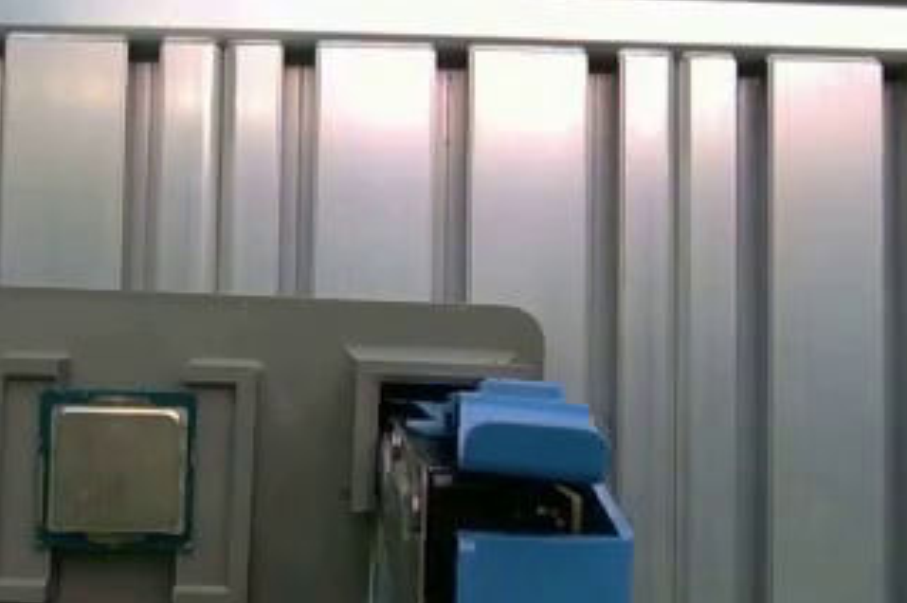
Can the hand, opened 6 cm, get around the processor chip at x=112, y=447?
yep
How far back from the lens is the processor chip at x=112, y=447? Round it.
I'd say 26 cm.
